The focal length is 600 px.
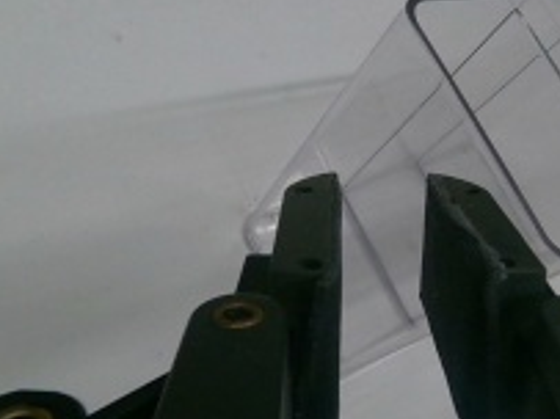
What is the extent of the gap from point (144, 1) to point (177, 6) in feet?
0.04

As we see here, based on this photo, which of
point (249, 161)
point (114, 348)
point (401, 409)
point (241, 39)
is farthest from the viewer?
point (241, 39)

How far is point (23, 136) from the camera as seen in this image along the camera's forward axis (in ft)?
0.60

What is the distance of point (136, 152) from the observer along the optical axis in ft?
0.64

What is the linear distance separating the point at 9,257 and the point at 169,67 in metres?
0.09

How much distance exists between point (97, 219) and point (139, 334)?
36mm

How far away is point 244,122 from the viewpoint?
215 millimetres

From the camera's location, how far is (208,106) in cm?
21.2

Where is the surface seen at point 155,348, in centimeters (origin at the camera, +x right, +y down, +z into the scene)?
(-3.4, 3.8, 16.8)

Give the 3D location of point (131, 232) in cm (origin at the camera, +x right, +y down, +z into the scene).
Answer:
(-4.3, 0.7, 18.1)

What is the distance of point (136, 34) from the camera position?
0.21 m

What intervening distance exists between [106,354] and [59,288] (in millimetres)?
22

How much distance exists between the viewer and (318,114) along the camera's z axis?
230mm

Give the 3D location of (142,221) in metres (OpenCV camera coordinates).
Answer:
(-0.041, 0.004, 0.184)

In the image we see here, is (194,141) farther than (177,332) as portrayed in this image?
Yes

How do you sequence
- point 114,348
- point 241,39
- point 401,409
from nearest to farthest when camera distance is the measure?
point 114,348
point 401,409
point 241,39

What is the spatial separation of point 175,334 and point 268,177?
6.4cm

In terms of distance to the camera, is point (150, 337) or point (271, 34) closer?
point (150, 337)

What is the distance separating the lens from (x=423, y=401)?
0.19 m

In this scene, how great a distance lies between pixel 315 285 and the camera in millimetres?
81

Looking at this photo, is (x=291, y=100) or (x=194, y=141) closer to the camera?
(x=194, y=141)

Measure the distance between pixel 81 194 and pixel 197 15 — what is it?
8.8 centimetres

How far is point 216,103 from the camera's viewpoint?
21.4cm
